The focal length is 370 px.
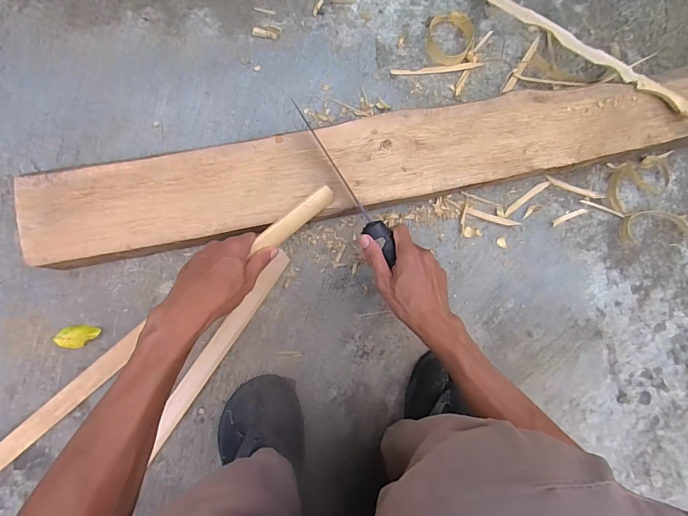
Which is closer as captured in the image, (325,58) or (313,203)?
(313,203)

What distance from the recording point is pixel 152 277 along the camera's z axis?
20.63 inches

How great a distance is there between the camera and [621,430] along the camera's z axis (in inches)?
22.03

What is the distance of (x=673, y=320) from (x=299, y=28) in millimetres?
735

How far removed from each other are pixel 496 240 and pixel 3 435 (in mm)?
712

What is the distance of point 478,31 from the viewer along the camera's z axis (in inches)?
22.50

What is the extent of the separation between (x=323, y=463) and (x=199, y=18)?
65.6 cm

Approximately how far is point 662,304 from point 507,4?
53.1 centimetres

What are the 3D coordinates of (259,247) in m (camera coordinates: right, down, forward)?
(-0.101, -0.012, 0.450)

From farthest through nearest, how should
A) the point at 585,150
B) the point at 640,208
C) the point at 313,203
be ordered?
1. the point at 640,208
2. the point at 585,150
3. the point at 313,203

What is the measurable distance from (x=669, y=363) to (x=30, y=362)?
0.922 meters

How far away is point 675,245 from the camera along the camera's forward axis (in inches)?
22.92

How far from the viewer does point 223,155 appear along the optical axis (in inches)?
19.27

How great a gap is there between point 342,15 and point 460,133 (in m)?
0.261

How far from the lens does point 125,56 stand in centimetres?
53.6

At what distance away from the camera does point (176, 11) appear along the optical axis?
1.779 feet

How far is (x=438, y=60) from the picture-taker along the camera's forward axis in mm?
566

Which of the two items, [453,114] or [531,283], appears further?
[531,283]

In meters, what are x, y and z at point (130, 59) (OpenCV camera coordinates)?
(-0.306, -0.284, 0.536)

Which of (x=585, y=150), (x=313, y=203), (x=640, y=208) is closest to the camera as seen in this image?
(x=313, y=203)

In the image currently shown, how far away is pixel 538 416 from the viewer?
13.67 inches

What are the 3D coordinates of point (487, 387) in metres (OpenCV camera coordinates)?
(0.143, 0.128, 0.369)
